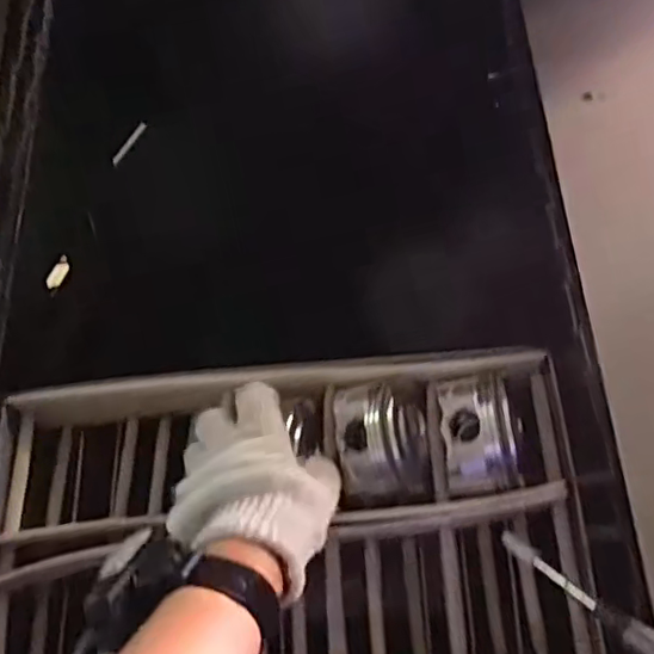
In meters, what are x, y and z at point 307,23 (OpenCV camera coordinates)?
(-0.024, -0.372, 0.847)

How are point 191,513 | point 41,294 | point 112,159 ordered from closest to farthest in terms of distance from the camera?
point 191,513, point 41,294, point 112,159

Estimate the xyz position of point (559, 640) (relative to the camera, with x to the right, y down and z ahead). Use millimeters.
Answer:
(163, 220, 487)

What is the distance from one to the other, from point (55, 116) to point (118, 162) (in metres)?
0.140

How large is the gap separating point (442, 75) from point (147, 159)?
2.281 feet

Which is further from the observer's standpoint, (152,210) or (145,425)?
(152,210)

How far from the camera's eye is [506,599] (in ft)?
1.661

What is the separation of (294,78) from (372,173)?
159 mm

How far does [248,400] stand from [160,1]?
1.975ft

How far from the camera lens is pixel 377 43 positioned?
849 mm

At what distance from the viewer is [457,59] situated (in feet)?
2.747

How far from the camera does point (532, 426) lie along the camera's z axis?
51.6cm

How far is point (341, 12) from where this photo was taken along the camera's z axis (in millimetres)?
836

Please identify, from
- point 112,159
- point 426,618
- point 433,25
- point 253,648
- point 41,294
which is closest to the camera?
point 253,648

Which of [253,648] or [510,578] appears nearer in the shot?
[253,648]

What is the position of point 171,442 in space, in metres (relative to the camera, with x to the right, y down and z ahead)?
(-0.129, 0.096, 0.575)

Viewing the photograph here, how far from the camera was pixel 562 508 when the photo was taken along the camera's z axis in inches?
19.22

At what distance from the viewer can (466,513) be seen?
0.479 metres

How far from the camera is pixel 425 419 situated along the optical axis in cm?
52.3

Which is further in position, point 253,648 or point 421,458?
point 421,458

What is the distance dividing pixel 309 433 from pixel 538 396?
178 millimetres

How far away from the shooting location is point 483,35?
0.816 meters

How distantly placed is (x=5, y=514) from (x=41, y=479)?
1.60 inches
